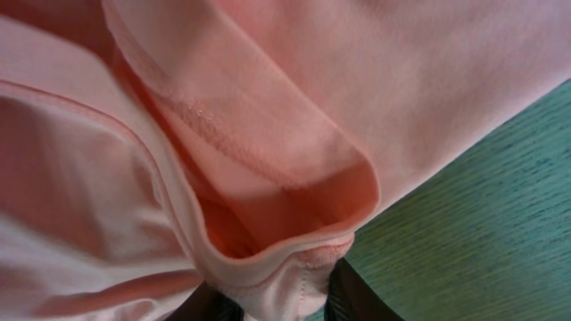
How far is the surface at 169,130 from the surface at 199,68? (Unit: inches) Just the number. 0.7
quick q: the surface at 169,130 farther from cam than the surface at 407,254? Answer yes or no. no
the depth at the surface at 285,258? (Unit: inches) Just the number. 2.9
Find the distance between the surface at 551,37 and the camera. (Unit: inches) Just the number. 2.4
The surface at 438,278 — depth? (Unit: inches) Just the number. 3.9
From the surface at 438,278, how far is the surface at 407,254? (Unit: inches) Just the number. 0.7
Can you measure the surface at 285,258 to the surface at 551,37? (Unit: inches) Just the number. 3.1
